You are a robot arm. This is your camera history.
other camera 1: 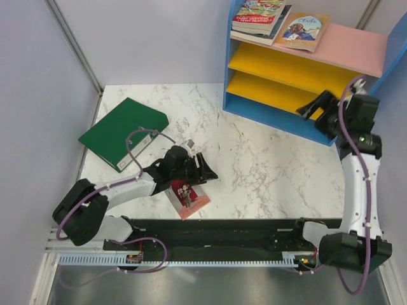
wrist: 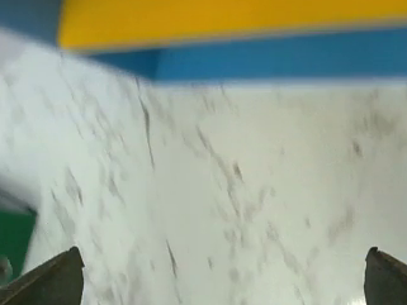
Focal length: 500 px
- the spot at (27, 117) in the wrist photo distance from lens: 766 mm
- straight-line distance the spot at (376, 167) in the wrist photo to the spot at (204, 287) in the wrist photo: 218 mm
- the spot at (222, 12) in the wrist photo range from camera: 364 mm
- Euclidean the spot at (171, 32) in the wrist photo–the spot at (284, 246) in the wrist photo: 219 mm
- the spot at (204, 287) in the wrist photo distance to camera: 514 mm
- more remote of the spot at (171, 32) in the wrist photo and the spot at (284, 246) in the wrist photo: The spot at (284, 246) in the wrist photo
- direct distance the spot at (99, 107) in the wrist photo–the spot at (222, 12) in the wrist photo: 335 mm
